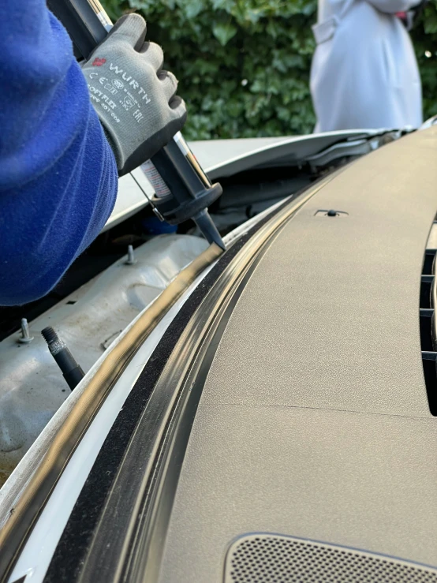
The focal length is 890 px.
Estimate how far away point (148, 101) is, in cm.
75.4
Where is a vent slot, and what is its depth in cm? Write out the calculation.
Pixel: (427, 329)
Edge pixels: (426, 309), (427, 351)
Size in the image = √((427 − 426)² + (351 − 309)²) = 42 px
True size ≈ 3.2 cm
Depth = focal length × true size ÷ size in the image = 890 × 3.2 ÷ 42 = 67.8 cm
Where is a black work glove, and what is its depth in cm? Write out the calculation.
Pixel: (134, 93)
Edge pixels: (120, 19), (145, 159)
Size in the image = √((145 − 120)² + (159 − 19)²) = 142 px
True size ≈ 12.0 cm
Depth = focal length × true size ÷ size in the image = 890 × 12.0 ÷ 142 = 75.2 cm
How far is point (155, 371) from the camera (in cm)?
64.7
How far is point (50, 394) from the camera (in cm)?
81.9
